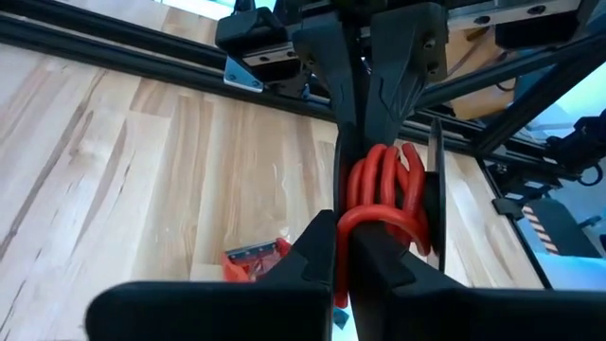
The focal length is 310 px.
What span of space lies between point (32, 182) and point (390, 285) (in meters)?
0.305

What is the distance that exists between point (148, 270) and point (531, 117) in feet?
1.808

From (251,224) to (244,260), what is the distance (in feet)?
0.196

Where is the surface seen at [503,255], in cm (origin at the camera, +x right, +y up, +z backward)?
(27.0, -11.2, -41.5)

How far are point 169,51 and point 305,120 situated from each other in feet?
0.642

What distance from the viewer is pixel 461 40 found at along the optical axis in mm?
1160

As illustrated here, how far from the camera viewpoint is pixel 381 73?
14.4cm

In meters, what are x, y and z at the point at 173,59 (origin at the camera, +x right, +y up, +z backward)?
(-0.170, 0.148, -0.393)

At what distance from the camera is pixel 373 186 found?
0.342 ft

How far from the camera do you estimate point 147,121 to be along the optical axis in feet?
1.070

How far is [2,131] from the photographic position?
263 millimetres

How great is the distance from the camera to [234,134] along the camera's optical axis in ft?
1.188

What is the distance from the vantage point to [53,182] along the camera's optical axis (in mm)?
253

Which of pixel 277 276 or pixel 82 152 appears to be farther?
pixel 82 152

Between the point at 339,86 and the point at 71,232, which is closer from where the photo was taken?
the point at 339,86

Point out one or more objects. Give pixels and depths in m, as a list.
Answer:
- red coil (372, 210): 0.092 m

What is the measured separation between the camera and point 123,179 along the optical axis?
27.8 cm

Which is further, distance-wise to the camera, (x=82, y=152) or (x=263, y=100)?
(x=263, y=100)
